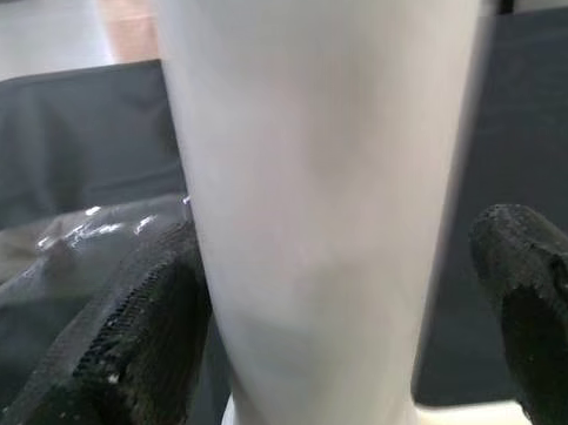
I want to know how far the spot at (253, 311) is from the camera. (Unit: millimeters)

71 millimeters

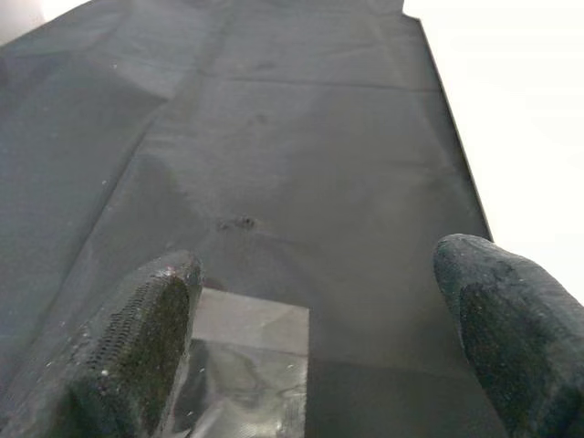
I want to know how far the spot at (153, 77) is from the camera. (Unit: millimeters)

304 millimeters

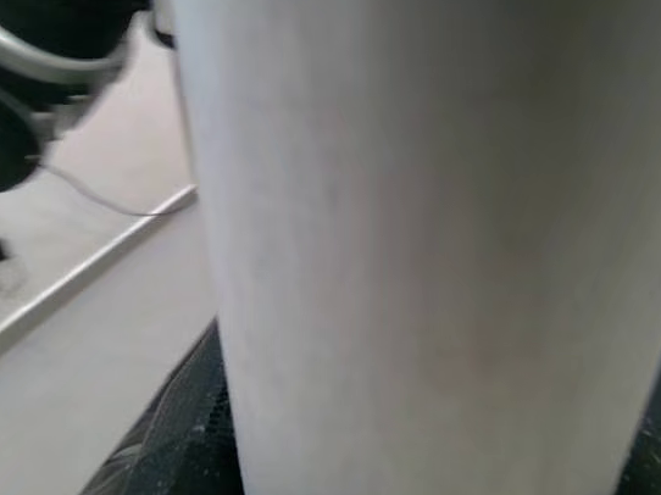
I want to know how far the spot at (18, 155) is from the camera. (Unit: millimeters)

232 millimeters

